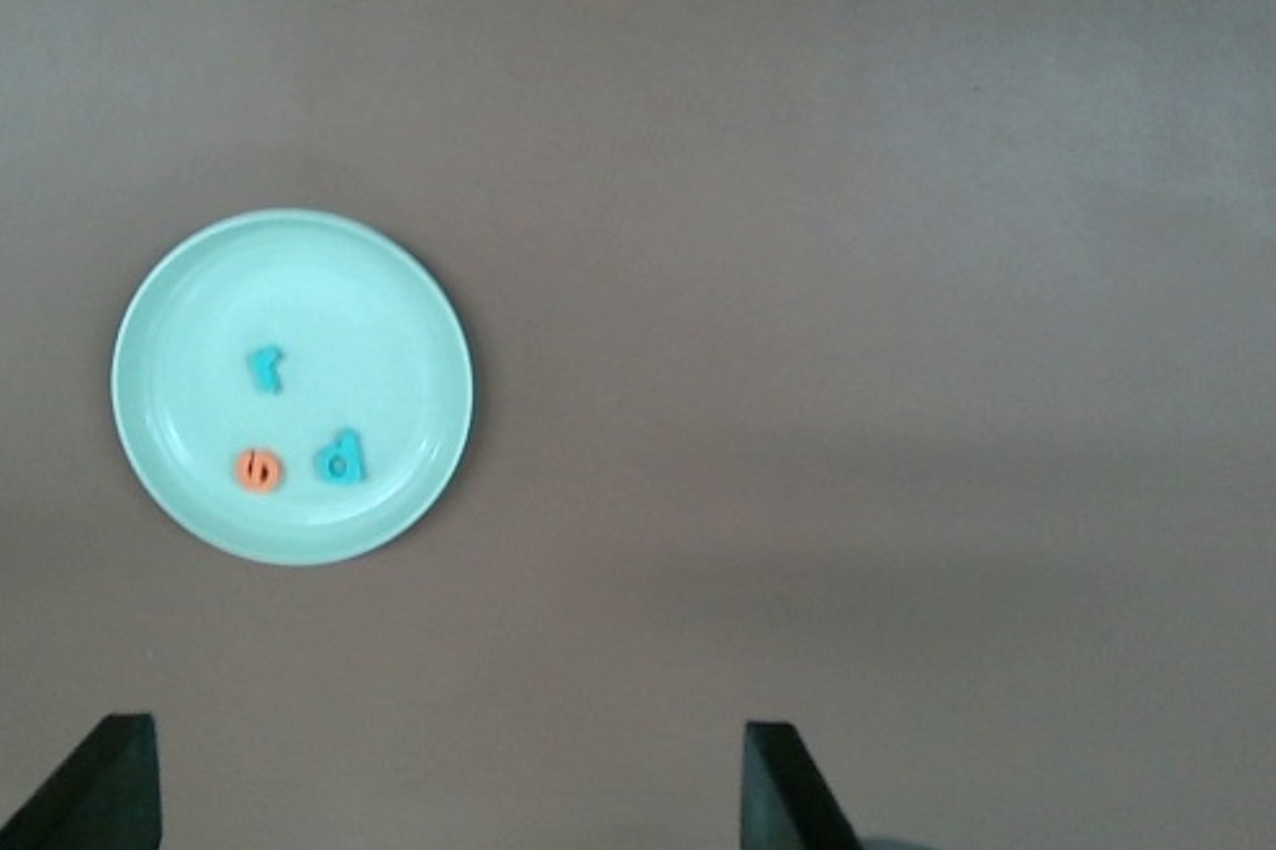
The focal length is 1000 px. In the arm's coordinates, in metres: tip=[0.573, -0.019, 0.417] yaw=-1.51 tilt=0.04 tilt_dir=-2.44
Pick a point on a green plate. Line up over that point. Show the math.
Green plate: pixel (368, 417)
Going straight down, the gripper lands at: (482, 379)
Offset right in the image: about -0.065 m
Offset up in the image: about -0.020 m
Image right, in the arm's axes = (cos(yaw), sin(yaw)) = (cos(-1.51), sin(-1.51)) = (0.061, -0.998)
Image up, in the arm's axes = (-sin(yaw), cos(yaw)) = (0.998, 0.061)
Move = offset right * image right + offset up * image up = -0.065 * (0.061, -0.998) + (-0.020) * (0.998, 0.061) = (-0.024, 0.064) m
New position = tip + move = (0.573, -0.019) + (-0.024, 0.064) = (0.549, 0.045) m
Distance to move = sqrt((-0.024)^2 + 0.064^2) = 0.068 m
Already lined up (within 0.02 m)? 0.068 >= 0.02, so no
